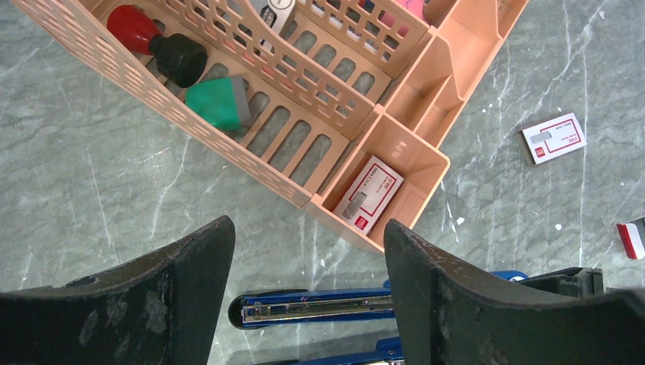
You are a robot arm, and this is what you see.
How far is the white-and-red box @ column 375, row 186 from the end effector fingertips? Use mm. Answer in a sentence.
It measures 163 mm.
